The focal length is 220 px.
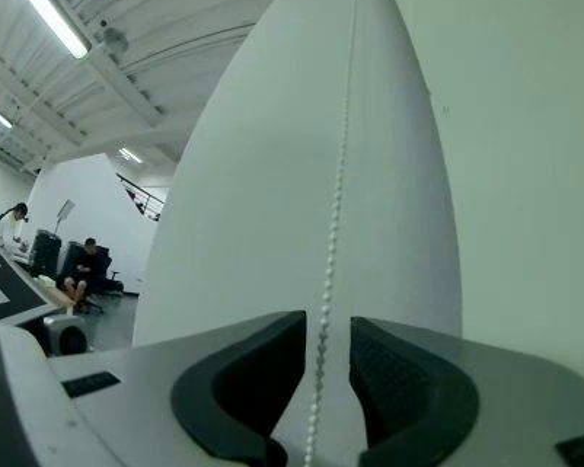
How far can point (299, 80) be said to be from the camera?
193 mm

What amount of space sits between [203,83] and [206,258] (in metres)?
1.947

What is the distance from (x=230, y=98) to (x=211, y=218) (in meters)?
0.131

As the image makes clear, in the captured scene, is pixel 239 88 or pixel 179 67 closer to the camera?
pixel 239 88

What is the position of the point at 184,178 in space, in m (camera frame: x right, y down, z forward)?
(-0.093, -0.045, 0.180)

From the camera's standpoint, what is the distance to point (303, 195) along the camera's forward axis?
0.512 feet

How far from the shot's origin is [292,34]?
8.84 inches

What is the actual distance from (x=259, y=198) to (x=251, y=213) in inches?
0.49

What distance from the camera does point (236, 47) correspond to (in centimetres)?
117.6

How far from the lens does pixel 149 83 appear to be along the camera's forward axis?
5.122 feet

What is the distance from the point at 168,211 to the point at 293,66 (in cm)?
19.5

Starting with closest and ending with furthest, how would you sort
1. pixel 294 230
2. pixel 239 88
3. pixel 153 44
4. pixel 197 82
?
pixel 294 230 < pixel 239 88 < pixel 153 44 < pixel 197 82

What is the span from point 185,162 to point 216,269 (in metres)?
0.102

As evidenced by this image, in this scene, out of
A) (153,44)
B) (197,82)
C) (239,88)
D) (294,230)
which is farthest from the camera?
(197,82)

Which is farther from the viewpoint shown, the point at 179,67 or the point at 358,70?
the point at 179,67

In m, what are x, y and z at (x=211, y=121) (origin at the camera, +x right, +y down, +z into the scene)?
(-0.080, -0.105, 0.194)

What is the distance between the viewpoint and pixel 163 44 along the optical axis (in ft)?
3.837

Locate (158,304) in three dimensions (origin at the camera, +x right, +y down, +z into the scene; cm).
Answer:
(-10.0, 5.3, 15.4)

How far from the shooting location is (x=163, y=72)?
1433 mm

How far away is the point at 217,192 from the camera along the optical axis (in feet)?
0.554

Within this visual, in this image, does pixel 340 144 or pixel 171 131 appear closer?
pixel 340 144

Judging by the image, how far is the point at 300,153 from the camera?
0.166 meters

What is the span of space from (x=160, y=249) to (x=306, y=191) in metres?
0.122
